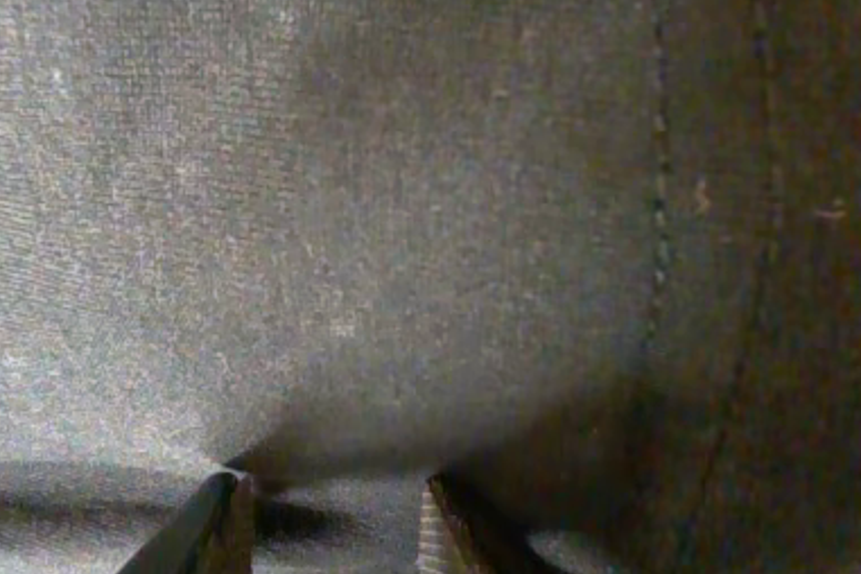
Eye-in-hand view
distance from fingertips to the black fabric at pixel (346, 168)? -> About 47mm.
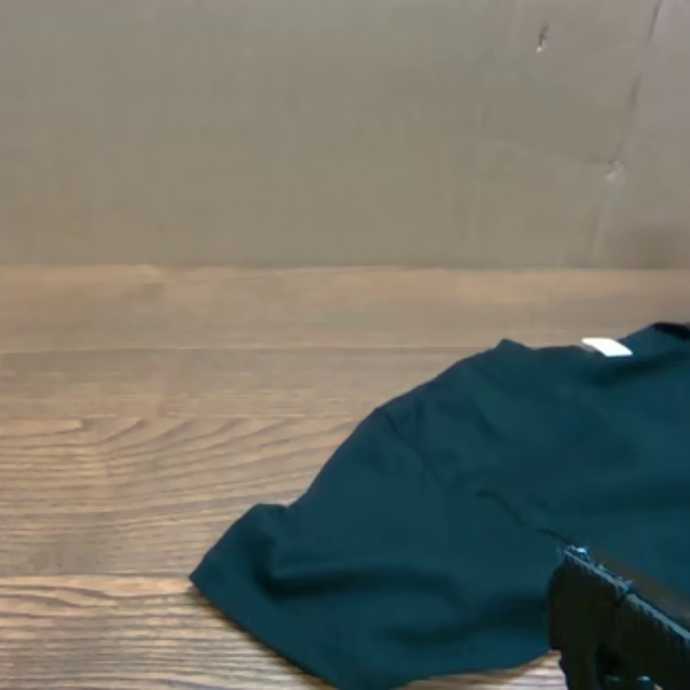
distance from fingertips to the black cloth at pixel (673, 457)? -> About 379mm.
